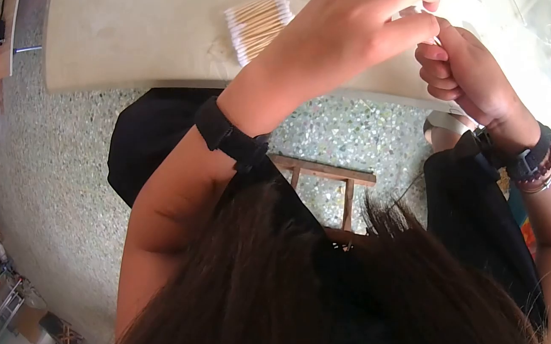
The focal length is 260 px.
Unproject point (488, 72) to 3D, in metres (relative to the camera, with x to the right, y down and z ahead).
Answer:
(0.157, -0.073, 0.136)

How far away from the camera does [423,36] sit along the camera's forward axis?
0.117 meters

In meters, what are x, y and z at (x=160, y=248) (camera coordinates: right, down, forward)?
(-0.104, 0.069, 0.212)

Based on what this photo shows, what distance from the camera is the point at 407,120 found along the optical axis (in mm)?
661

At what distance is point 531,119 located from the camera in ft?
0.444

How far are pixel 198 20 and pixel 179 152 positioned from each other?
17.7 centimetres

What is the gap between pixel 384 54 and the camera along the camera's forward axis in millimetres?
122

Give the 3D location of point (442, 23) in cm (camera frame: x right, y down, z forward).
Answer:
(12.5, -11.4, 14.5)

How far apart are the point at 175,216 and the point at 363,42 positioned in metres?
0.188

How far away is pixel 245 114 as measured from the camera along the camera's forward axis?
0.576ft

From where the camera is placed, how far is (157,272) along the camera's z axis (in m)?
0.216

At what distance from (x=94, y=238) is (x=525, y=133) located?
1.593 m

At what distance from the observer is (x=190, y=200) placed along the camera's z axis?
0.202 metres

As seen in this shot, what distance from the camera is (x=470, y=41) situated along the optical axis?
0.144m

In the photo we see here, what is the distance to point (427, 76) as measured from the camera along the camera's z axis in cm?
18.9

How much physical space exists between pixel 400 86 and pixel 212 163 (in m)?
0.234
